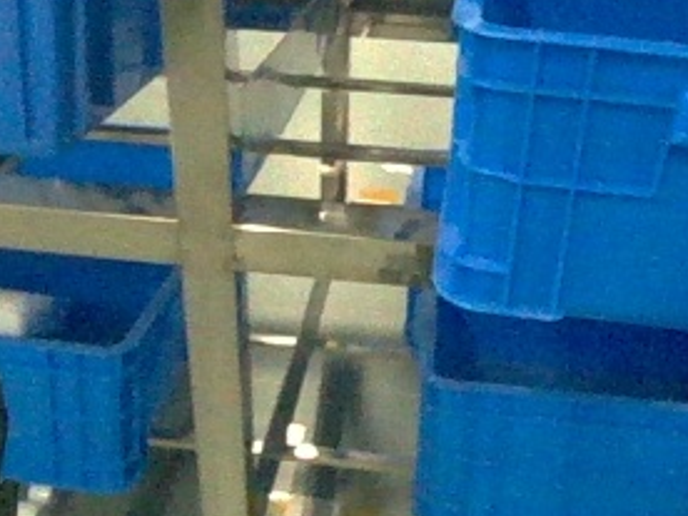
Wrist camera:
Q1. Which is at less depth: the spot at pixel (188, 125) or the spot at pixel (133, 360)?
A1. the spot at pixel (188, 125)

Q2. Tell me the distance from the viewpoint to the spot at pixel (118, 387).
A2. 95.5 cm

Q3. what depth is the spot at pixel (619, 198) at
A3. 51.3 cm

